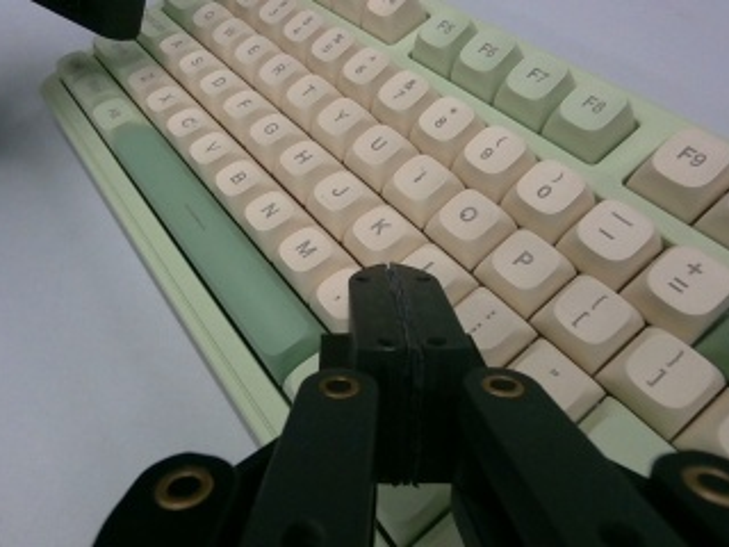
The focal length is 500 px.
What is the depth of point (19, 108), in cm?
25.5
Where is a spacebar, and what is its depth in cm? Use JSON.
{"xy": [281, 329], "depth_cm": 12.7}
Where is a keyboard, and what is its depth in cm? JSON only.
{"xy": [315, 140], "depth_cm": 16.7}
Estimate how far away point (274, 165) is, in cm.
15.9
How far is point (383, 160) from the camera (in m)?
0.146
